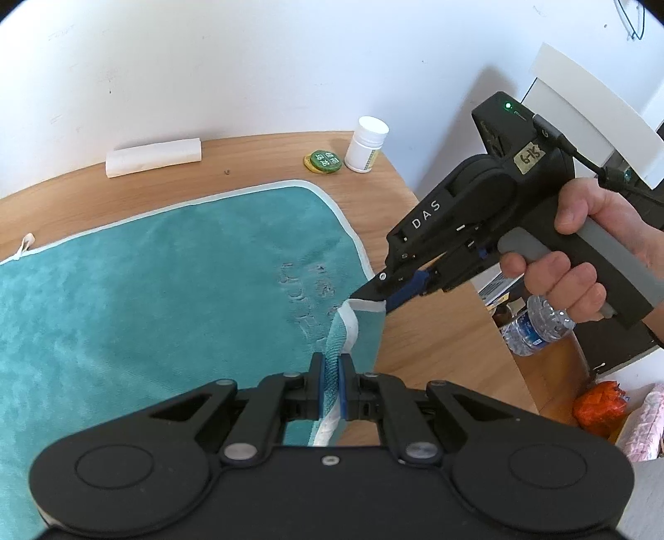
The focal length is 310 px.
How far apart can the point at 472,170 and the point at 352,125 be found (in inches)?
14.15

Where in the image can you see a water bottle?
[535,327]

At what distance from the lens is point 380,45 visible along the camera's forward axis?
1.058ft

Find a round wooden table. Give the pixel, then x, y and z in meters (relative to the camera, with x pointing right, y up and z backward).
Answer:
(436, 340), at (0.102, -0.060, -0.296)

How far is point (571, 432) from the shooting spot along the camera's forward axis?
0.052 m

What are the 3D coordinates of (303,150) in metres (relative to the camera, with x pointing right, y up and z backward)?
(-0.042, 0.177, -0.395)

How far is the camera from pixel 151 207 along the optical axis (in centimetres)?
28.2

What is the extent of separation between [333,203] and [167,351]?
234 mm

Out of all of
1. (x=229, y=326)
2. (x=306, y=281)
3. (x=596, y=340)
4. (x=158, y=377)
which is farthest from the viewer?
(x=596, y=340)

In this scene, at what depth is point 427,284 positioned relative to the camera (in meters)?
0.225

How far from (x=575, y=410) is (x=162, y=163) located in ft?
6.287

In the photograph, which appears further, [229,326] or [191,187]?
[191,187]

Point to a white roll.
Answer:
[153,156]

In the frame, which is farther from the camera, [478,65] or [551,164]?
[478,65]

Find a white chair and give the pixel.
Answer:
(589, 111)

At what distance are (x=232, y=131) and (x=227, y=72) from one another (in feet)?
0.289

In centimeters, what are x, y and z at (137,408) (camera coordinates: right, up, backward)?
(-15.1, -9.8, -18.6)

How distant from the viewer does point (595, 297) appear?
0.378ft

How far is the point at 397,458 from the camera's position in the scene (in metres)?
0.055

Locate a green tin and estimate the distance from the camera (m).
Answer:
[326,161], 0.376 m

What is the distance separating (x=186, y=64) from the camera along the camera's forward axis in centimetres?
25.5

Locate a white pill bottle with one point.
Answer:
(367, 143)

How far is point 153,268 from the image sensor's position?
0.249 metres
